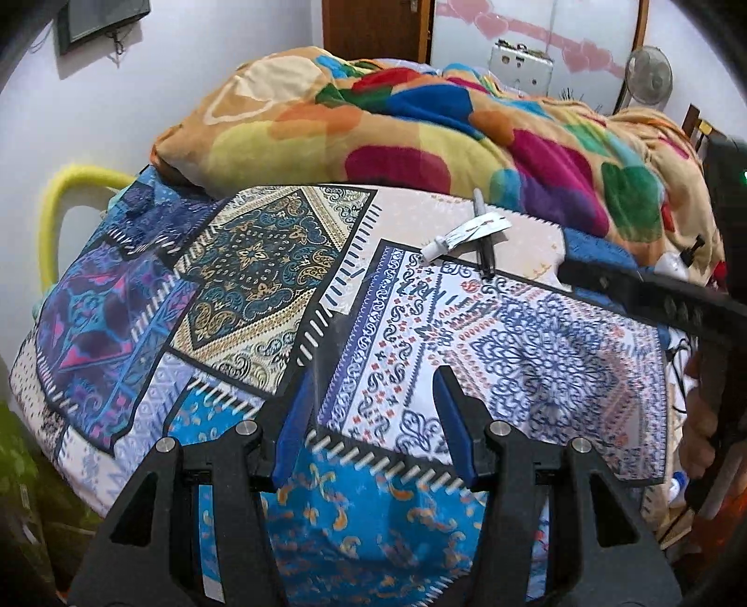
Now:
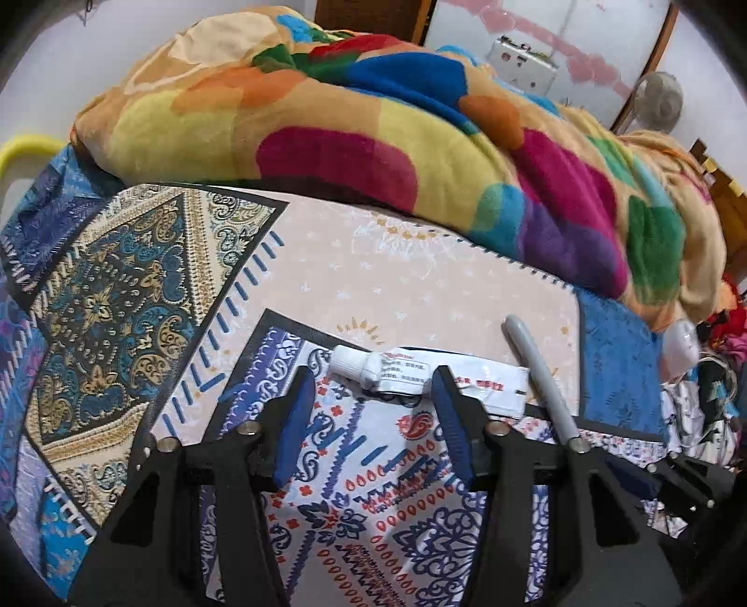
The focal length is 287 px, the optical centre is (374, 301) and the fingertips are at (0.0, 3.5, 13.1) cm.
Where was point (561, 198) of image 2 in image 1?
[545, 172]
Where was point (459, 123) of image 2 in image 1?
[470, 133]
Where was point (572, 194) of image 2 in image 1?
[554, 168]
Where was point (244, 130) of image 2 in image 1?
[335, 149]
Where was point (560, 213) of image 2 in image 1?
[546, 182]
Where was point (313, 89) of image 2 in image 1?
[372, 120]
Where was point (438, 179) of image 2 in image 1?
[462, 170]
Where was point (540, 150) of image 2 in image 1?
[527, 142]
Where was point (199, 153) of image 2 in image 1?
[300, 164]
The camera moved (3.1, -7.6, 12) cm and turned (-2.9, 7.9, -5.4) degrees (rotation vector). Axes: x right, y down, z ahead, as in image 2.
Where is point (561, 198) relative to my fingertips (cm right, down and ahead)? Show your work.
Same point in image 1: (545, 172)
Lens distortion: too large to triangulate
Depth ≈ 21.2 cm
Right of the camera ≈ 17.3 cm
Down from the camera ≈ -9.5 cm
From the fingertips = (right, down, depth) − fingertips = (17.3, -9.5, 21.2) − (0.0, 3.5, 13.1) = (17.3, -13.0, 8.1) cm
Would the fingertips close on that exact spot? no
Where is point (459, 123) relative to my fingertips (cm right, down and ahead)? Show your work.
Same point in image 1: (470, 133)
Lens distortion: too large to triangulate
Depth ≈ 22.4 cm
Right of the camera ≈ 8.0 cm
Down from the camera ≈ -16.7 cm
From the fingertips = (right, down, depth) − fingertips = (8.0, -16.7, 22.4) − (0.0, 3.5, 13.1) = (8.0, -20.2, 9.3) cm
Would the fingertips close on that exact spot? no
